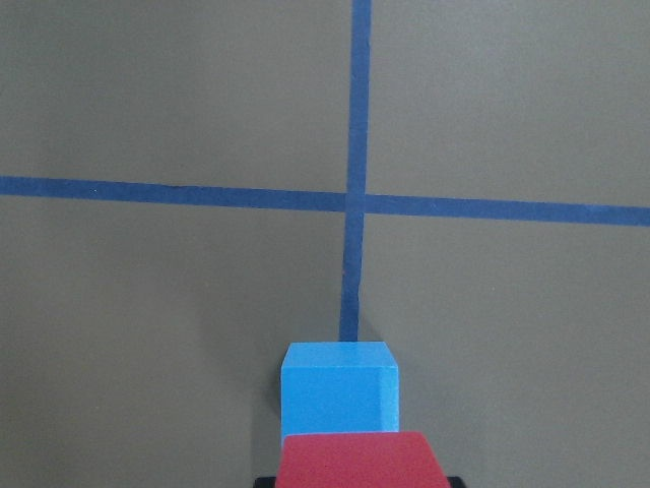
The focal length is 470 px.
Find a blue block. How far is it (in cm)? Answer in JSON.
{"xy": [339, 385], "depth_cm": 19.6}
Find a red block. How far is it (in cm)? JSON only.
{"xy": [369, 460], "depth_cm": 14.4}
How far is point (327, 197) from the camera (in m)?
0.25
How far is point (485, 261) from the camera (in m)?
0.25
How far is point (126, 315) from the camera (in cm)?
25.1
